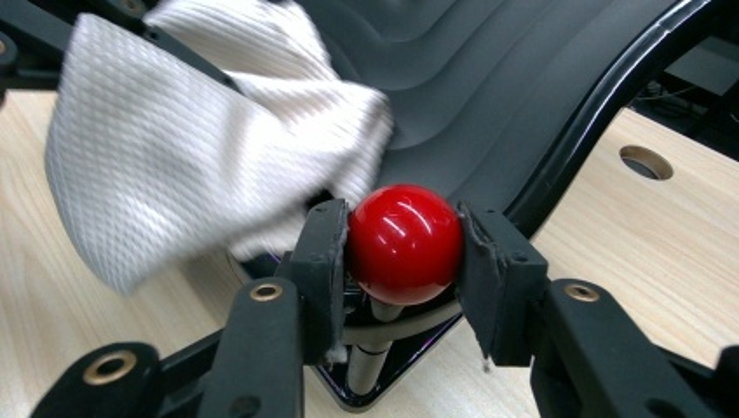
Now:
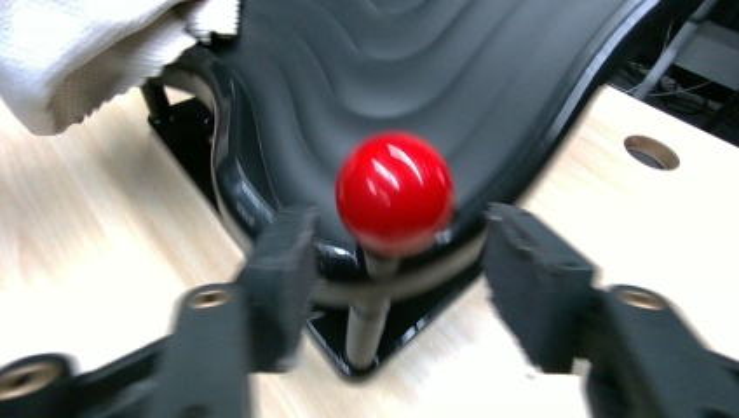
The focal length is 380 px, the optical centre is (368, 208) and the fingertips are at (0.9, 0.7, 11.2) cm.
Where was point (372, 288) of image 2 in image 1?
[376, 330]
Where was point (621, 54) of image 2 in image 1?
[638, 80]
